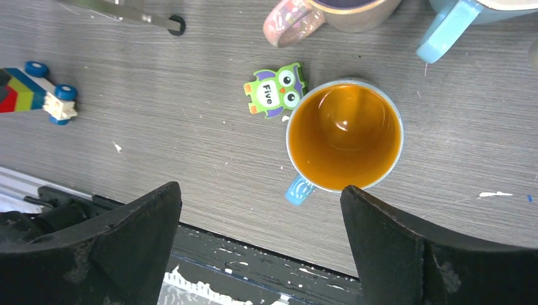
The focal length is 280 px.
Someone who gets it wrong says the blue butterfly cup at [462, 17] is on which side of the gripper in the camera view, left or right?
Left
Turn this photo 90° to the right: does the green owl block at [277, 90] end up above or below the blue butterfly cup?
Above
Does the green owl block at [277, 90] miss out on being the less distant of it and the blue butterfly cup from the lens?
Yes
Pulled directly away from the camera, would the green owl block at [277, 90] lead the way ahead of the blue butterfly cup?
Yes
